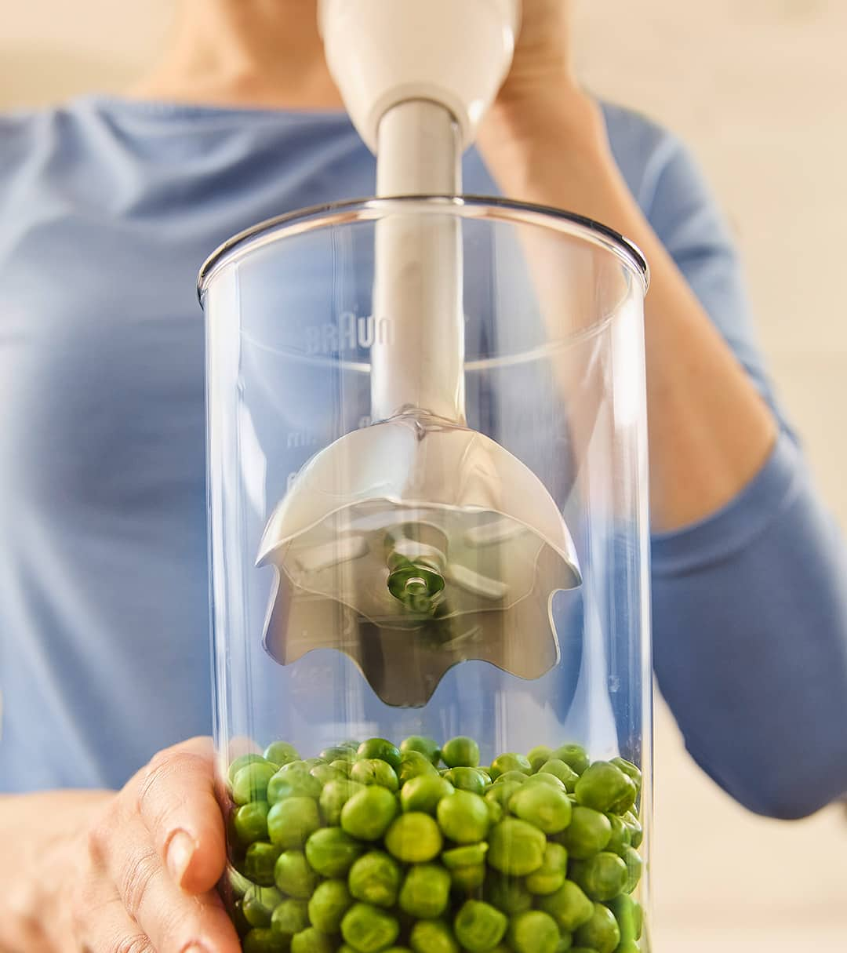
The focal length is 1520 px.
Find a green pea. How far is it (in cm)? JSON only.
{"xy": [542, 807], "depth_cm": 30.2}
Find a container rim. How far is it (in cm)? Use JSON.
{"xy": [452, 202], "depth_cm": 31.8}
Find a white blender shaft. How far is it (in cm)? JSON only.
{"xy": [419, 270], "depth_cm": 32.2}
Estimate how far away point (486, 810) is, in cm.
30.0
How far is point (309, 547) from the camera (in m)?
0.31
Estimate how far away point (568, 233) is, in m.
0.33
